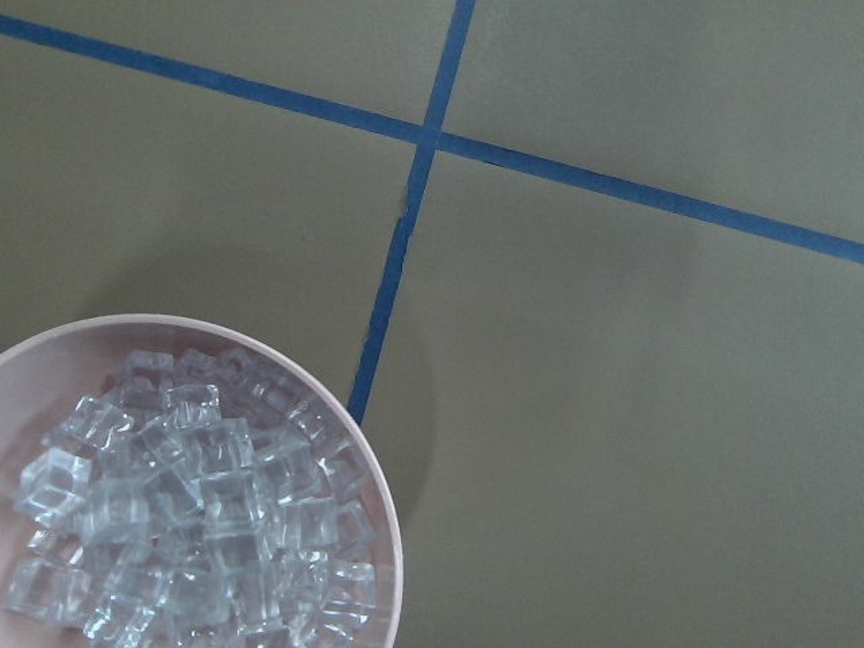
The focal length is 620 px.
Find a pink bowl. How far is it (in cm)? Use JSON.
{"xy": [64, 363], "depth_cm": 26.8}
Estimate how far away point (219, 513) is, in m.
0.274
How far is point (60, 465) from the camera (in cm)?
27.2
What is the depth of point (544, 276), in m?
0.335
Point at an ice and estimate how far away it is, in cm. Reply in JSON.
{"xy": [51, 489], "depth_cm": 26.5}
